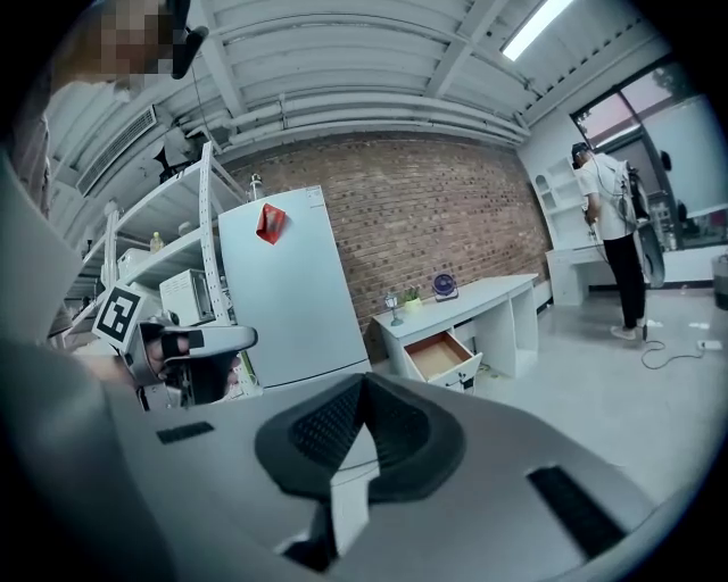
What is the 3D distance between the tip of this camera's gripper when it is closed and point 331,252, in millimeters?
653

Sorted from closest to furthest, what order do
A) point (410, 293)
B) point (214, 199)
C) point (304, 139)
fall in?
1. point (214, 199)
2. point (410, 293)
3. point (304, 139)

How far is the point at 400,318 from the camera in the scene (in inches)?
40.63

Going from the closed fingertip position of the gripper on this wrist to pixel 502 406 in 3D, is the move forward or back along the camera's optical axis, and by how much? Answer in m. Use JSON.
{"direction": "back", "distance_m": 0.054}

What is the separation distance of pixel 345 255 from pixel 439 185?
3.912 feet

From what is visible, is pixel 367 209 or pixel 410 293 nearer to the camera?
pixel 410 293

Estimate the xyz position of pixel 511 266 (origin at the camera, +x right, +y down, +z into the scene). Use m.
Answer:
(1.698, -0.268, 1.614)

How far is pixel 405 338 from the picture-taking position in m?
0.827

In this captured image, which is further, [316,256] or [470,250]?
[470,250]

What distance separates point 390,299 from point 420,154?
161.6 centimetres

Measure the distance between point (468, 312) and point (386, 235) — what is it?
87.5cm

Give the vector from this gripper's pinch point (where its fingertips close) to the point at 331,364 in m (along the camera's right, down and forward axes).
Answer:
(-0.135, 0.270, 0.591)

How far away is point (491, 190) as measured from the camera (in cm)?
159.4

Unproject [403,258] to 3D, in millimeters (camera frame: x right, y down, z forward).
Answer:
(326, -262, 1401)

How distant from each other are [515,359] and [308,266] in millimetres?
1485

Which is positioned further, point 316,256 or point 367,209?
point 367,209

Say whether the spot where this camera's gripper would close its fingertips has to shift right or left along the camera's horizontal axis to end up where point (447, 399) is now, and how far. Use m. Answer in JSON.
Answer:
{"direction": "right", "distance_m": 0.046}

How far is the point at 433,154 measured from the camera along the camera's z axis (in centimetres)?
147.8

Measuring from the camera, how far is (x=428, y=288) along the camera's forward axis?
143.4cm

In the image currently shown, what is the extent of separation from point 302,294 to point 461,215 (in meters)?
1.669

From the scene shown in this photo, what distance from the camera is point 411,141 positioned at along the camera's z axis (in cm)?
144.0

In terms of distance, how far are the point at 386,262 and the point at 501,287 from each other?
0.884 m

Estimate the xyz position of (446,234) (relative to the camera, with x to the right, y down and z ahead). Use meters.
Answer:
(0.769, -0.516, 1.473)

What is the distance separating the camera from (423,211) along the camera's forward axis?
1439 millimetres

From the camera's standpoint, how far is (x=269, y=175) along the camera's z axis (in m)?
1.225

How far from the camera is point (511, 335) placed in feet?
3.175

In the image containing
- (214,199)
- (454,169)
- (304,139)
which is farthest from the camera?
(454,169)
